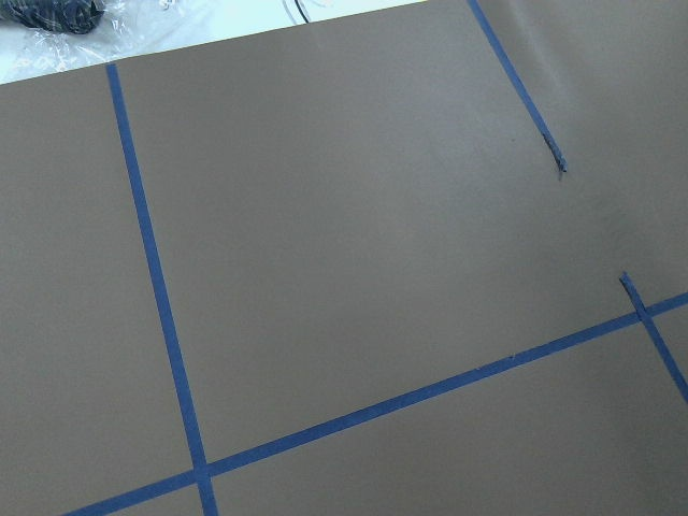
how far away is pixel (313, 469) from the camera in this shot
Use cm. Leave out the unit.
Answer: 38.5
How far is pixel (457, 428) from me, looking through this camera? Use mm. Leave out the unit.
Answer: 405
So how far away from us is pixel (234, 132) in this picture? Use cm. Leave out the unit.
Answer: 48.7
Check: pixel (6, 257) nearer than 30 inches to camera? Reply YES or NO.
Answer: YES.
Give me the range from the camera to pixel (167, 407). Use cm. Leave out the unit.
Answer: 39.1
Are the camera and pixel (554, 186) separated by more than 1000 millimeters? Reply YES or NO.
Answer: NO.
